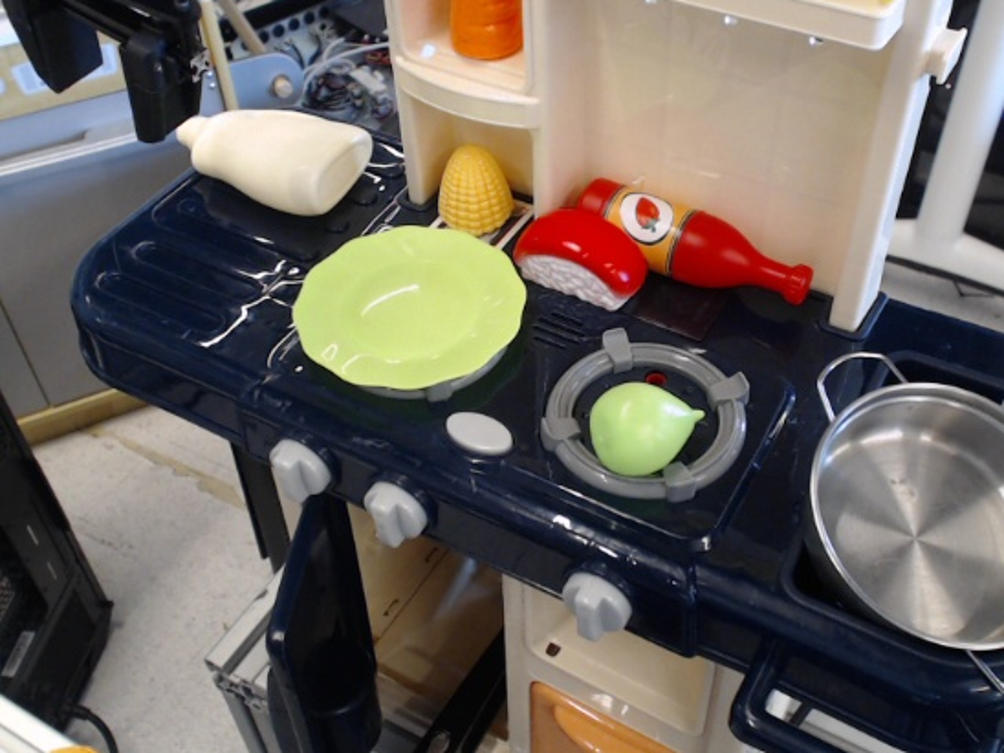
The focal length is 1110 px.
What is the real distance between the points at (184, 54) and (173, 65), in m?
0.008
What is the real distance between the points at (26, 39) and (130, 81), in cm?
5.8
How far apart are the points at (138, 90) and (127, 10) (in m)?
0.03
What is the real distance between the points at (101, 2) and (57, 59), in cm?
4.6
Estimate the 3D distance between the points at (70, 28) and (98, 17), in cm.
3.9
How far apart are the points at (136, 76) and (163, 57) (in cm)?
1.3
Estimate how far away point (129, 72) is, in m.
0.42
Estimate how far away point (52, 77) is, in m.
0.45
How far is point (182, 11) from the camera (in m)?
0.40
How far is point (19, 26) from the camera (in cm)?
43.6
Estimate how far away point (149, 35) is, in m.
0.41
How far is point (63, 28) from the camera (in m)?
0.45
